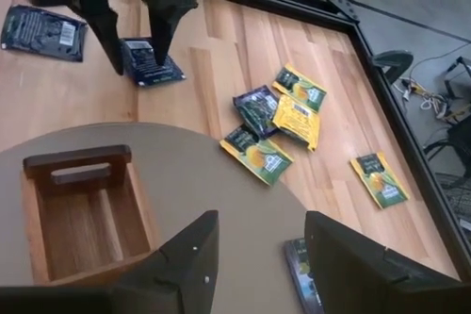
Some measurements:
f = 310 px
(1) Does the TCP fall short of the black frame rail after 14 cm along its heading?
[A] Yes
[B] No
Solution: [A]
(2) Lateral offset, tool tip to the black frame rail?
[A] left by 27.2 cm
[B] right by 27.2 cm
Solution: [B]
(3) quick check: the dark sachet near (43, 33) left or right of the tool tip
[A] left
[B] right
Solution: [A]
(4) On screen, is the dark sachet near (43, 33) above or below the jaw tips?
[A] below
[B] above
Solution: [B]
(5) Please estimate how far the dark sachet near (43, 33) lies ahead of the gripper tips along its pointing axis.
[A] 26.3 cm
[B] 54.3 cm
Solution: [A]
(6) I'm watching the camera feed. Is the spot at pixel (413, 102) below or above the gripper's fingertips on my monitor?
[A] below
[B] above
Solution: [B]
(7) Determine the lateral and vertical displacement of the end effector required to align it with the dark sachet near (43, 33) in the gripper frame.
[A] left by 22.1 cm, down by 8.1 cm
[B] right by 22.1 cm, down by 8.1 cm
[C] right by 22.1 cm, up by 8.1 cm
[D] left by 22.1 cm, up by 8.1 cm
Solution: [D]
